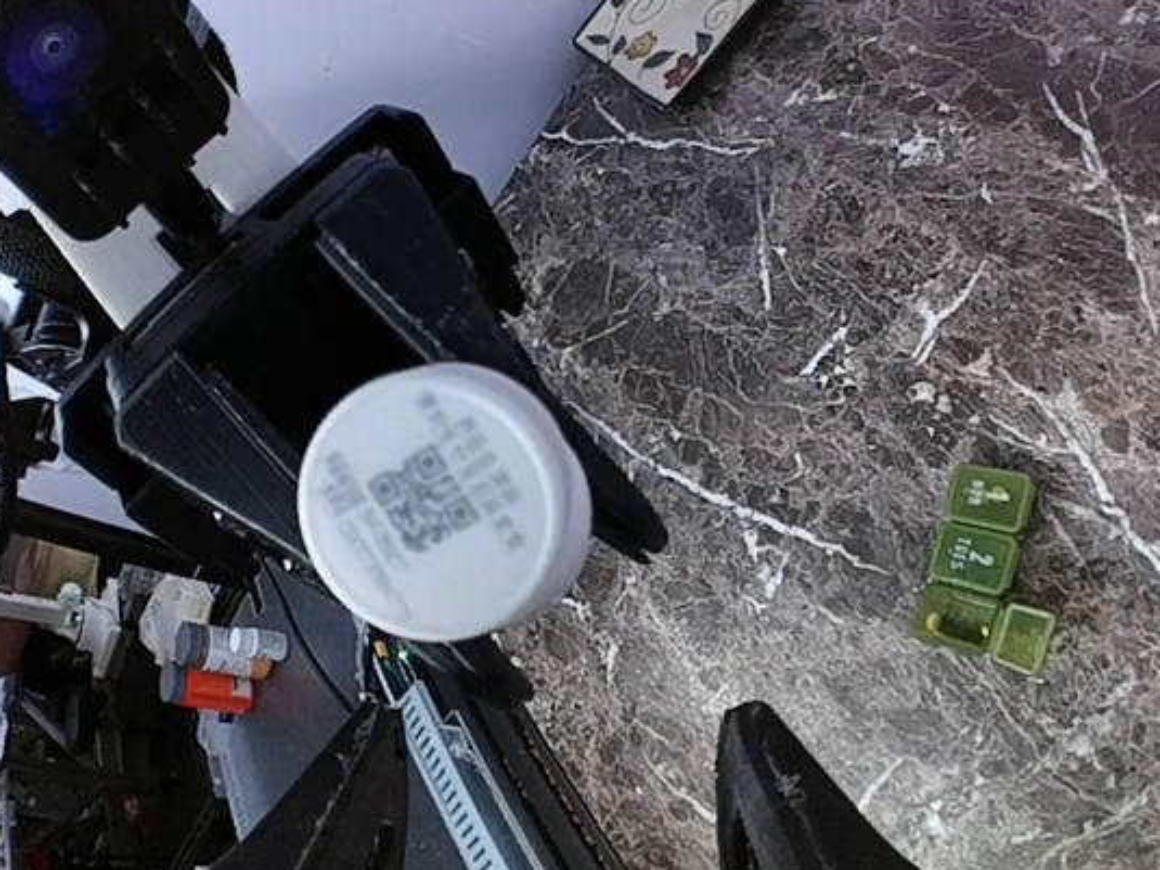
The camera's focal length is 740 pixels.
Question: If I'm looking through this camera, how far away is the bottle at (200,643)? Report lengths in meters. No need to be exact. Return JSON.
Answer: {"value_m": 0.71}

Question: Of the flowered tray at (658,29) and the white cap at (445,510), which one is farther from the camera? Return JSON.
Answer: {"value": "flowered tray"}

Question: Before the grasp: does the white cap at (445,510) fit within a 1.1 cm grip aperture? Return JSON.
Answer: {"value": false}

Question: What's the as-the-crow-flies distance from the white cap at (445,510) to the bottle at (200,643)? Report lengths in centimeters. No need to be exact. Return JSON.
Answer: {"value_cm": 80}

